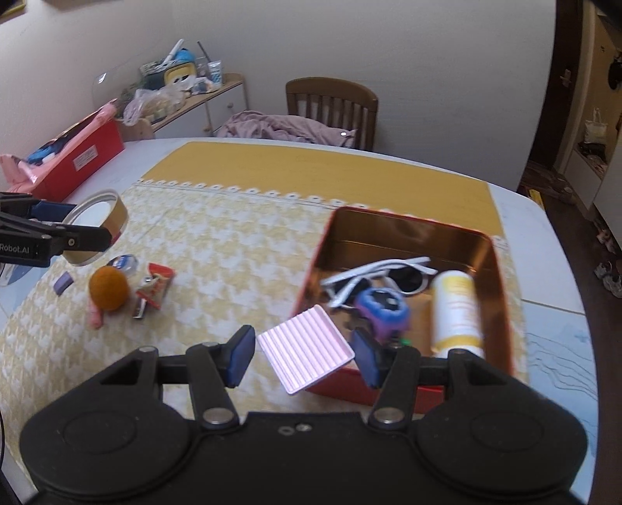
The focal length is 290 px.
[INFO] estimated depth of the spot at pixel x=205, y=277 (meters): 0.332
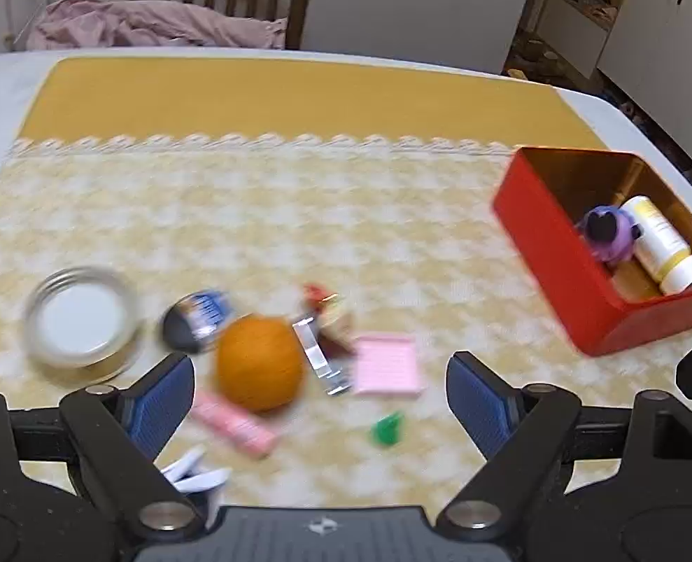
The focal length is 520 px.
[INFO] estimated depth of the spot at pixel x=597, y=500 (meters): 0.062
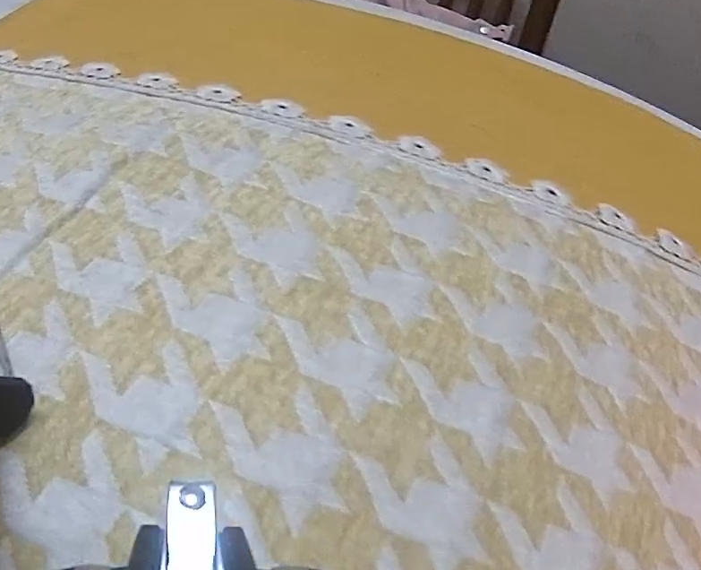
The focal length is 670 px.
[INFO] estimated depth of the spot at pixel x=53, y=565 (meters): 0.150
